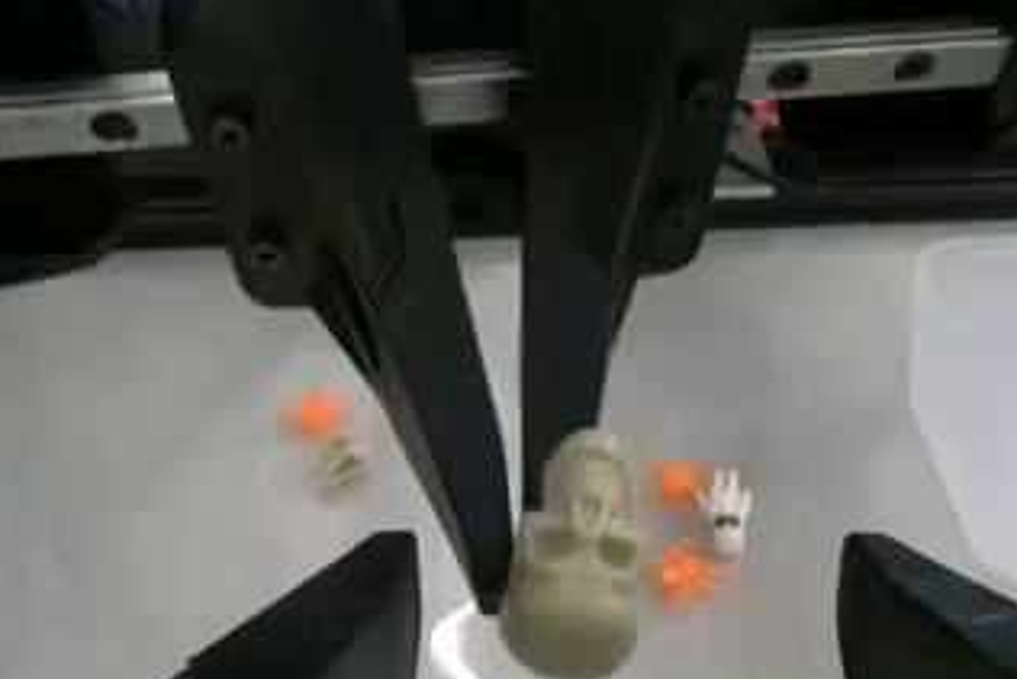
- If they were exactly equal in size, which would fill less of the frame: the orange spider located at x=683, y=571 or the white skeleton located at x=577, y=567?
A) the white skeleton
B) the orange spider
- B
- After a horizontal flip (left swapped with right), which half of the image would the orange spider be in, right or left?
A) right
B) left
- B
